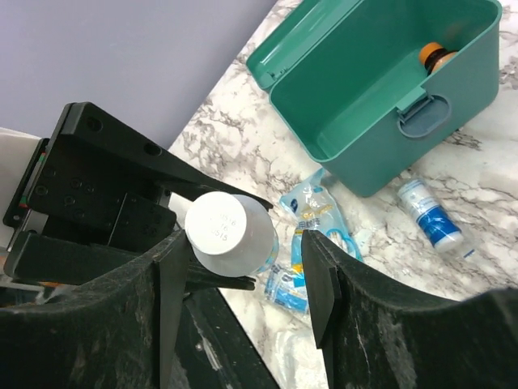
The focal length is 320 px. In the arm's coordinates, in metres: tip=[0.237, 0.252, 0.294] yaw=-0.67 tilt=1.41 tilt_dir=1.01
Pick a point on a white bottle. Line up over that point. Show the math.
White bottle: at (231, 232)
Going straight down, the gripper lands at: (245, 235)
Offset right in the image: about 0.001 m
Offset up in the image: about -0.003 m
Image right, in the arm's axes = (cos(yaw), sin(yaw)) = (cos(-0.67), sin(-0.67)) = (0.784, -0.621)
Image up, in the arm's axes = (-sin(yaw), cos(yaw)) = (0.621, 0.784)
Move = offset right * image right + offset up * image up = 0.001 * (0.784, -0.621) + (-0.003) * (0.621, 0.784) = (-0.001, -0.003) m
Target = tip + move = (0.237, 0.252) + (-0.001, -0.003) = (0.236, 0.249) m
Length of the move = sqrt((-0.001)^2 + (-0.003)^2) = 0.003 m
Already lined up (within 0.02 m)? 0.003 < 0.02, so yes
